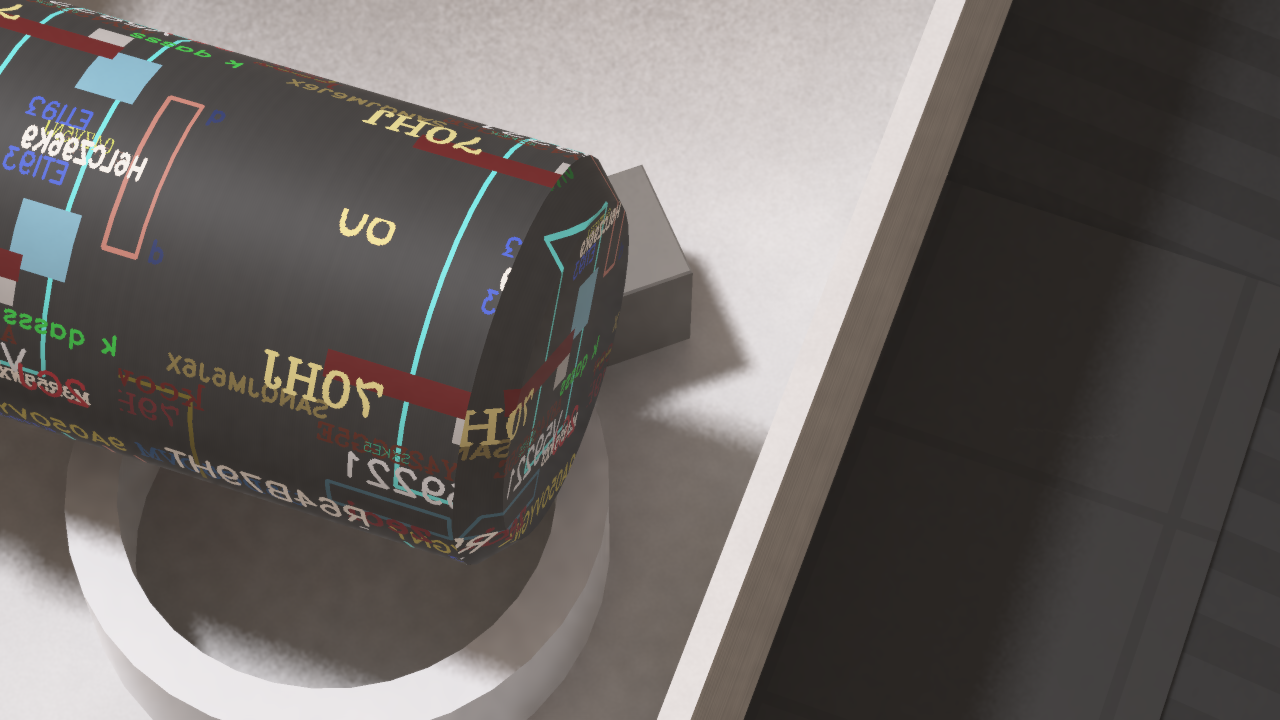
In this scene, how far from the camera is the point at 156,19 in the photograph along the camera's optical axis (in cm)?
61.9

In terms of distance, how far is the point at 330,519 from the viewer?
20.18 inches

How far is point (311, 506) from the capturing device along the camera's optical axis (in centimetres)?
50.7

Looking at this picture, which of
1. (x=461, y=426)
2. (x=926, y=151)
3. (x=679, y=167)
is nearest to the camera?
(x=461, y=426)

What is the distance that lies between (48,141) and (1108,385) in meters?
0.205

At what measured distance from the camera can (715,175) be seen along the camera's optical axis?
603 mm

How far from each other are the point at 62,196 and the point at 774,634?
15.1 cm

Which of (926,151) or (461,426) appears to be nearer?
(461,426)

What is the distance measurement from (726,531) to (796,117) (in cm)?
9.0

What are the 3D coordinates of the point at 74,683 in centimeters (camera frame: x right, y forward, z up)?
(-9.9, 55.2, -5.7)

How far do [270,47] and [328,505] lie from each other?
14.3cm

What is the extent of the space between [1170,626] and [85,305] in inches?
7.94

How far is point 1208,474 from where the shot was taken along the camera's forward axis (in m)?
0.577

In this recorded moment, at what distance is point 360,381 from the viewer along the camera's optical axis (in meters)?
0.484

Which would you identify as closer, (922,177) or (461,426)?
(461,426)

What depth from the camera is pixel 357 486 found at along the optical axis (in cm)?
49.5

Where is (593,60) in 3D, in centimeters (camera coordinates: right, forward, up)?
(-0.9, 61.6, 5.8)

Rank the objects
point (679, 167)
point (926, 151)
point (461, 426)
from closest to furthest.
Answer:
point (461, 426), point (926, 151), point (679, 167)

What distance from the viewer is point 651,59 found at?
61.6 cm

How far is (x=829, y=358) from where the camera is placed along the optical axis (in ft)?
1.652

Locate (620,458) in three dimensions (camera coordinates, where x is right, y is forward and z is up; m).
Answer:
(-0.004, 0.574, -0.018)

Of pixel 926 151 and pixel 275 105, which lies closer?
pixel 275 105

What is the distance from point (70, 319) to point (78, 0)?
143 mm
